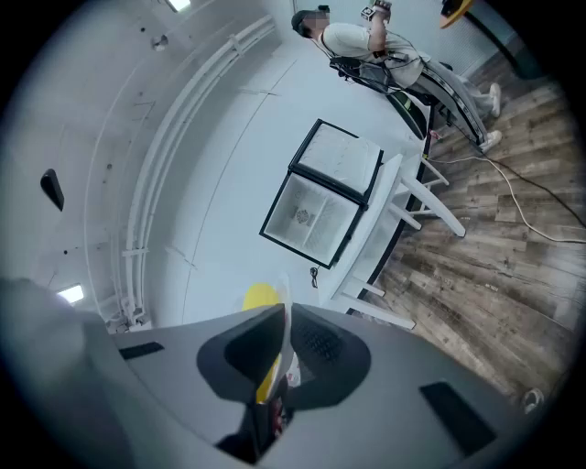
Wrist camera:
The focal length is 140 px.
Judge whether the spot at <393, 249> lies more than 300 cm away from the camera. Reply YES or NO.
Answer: NO.
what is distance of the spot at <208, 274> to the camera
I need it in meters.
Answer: 1.623 m.
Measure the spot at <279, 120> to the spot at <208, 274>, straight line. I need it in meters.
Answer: 2.063 m.
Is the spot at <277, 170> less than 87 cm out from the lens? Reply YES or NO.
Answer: NO.
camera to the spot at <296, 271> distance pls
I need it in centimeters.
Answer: 145.3 cm.
